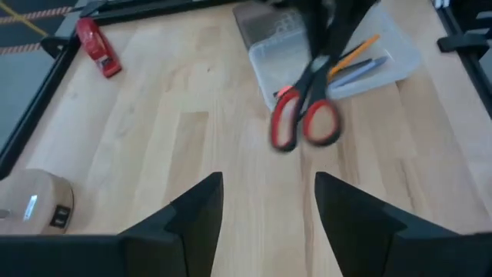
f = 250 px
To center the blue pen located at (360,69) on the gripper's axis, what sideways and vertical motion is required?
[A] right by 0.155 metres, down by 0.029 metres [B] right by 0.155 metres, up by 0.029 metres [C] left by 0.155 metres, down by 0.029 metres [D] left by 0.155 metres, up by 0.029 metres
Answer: B
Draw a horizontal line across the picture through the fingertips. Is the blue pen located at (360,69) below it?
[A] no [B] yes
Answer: A
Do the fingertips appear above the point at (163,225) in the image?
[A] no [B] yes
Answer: B
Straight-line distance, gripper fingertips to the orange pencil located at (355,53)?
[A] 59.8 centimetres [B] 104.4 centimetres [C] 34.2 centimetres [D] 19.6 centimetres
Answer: C
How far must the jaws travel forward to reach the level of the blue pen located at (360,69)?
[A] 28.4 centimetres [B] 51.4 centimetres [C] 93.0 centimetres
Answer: A
